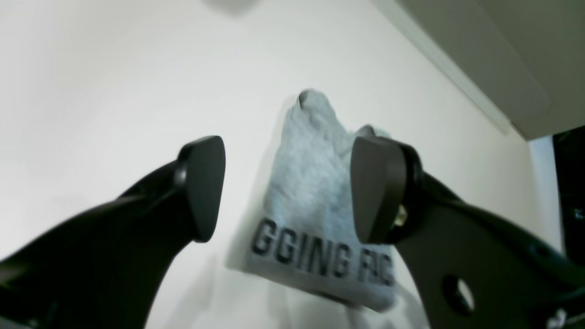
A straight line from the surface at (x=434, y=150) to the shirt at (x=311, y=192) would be 31.5 cm long.
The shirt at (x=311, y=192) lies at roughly 25.8 cm from the camera.
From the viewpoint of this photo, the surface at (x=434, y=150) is 45.5 cm away.
